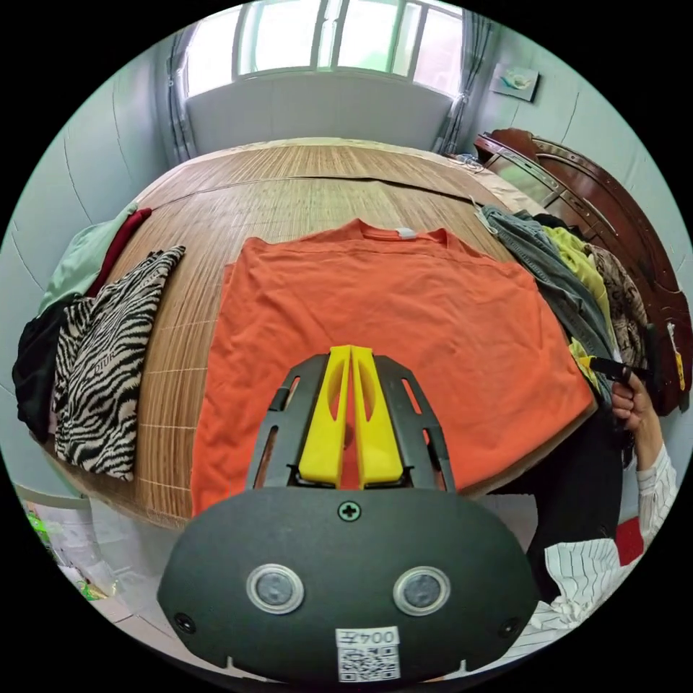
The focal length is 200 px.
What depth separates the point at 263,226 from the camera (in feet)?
1.123

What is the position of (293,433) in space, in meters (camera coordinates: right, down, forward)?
(-0.021, 0.030, 0.072)

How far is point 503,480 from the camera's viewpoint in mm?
182

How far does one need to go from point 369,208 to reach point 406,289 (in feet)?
0.924

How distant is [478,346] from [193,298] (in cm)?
42.9

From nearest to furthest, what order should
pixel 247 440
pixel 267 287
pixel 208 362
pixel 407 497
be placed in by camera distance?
pixel 407 497 → pixel 247 440 → pixel 208 362 → pixel 267 287

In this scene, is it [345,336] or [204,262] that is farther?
[204,262]

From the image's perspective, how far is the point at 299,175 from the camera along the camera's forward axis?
1.568 ft

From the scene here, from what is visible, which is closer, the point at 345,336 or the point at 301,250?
the point at 345,336

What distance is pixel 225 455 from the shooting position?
16.4 centimetres

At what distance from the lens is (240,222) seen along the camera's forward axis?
0.347m

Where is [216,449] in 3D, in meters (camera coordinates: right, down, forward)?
(-0.133, 0.096, 0.165)

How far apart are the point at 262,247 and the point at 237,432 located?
27.7 cm

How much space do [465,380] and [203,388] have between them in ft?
1.029

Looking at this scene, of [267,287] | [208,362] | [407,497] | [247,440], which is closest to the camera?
[407,497]

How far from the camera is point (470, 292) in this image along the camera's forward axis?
0.303 metres

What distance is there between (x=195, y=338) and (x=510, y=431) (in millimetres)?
425

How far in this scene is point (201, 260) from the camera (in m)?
0.290

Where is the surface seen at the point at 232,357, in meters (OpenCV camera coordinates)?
(-0.130, 0.005, 0.207)

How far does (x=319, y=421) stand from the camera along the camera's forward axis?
0.078 meters

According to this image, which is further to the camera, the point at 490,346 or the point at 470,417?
the point at 490,346

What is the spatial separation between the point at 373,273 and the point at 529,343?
0.311 meters

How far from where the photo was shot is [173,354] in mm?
211
